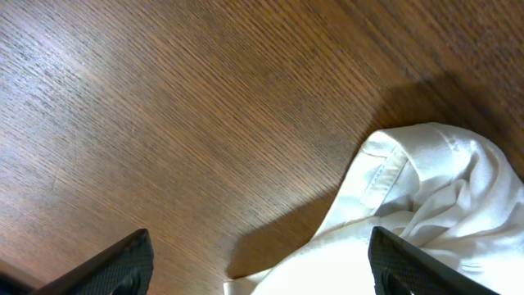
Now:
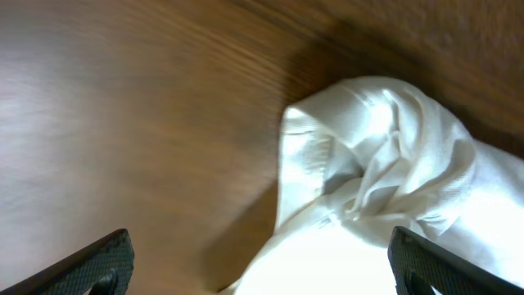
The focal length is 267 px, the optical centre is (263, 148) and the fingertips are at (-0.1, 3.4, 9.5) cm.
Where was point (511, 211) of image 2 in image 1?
out of view
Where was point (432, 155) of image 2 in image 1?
[496, 208]
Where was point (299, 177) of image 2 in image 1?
[359, 194]
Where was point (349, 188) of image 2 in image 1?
[400, 217]
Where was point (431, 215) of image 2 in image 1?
[475, 262]
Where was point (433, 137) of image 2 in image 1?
[502, 192]
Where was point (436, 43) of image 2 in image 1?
[520, 116]
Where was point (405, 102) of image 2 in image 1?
[486, 156]
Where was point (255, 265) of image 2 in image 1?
[287, 263]
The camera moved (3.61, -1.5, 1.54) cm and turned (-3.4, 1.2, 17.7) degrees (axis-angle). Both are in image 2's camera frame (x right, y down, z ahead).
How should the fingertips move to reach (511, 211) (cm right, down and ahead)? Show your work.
Match in image 1: out of view, so can't triangulate
Estimated depth: about 14.9 cm
Right of the camera: about 14.1 cm
Down from the camera: about 3.6 cm
Offset = (right, down, depth) - fingertips = (14.1, 3.6, 14.9) - (-0.1, 3.4, 9.5) = (14.2, 0.2, 5.4) cm
Is that point where the fingertips would close? no
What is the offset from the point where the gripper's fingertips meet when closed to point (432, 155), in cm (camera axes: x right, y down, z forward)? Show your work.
Match in image 1: (496, 208)
Lens distortion: small
With the camera's turn undone = (496, 208) rotated by (3.4, -1.2, -17.7) degrees = (490, 120)
Disparity in x = 490 - 432 = 58 px
Pixels from centre = 490 - 263 = 227 px
Depth = (focal length * move right - pixels from centre * move ahead) / disparity = (267 * 3.61 - 227 * 1.54) / 58 = (963.87 - 349.58) / 58 = 614.29 / 58 = 10.6 cm
Right of the camera = (x - centre x) * depth / focal length = (432 - 263) * 10.6 / 267 = 6.7 cm
Down from the camera = (y - centre y) * depth / focal length = (155 - 148) * 10.6 / 267 = 0.3 cm
Offset = (right, down, depth) - fingertips = (6.7, 0.3, 10.6) - (-0.1, 3.4, 9.5) = (6.8, -3.1, 1.1) cm
Is that point where the fingertips would close? no
